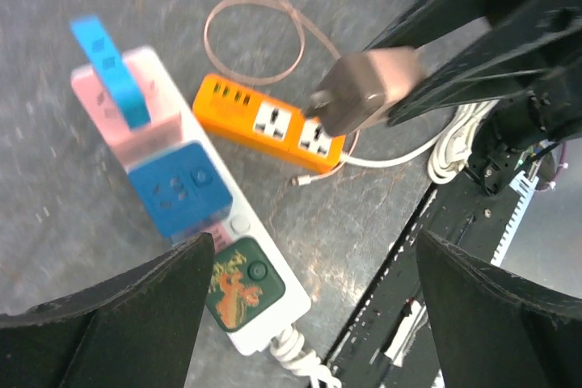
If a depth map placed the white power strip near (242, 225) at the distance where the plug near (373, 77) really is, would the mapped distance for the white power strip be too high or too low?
too low
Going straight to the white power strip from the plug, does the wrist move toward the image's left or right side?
left
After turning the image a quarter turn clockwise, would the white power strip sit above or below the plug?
above
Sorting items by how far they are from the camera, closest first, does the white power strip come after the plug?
yes
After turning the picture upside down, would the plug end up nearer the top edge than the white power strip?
no
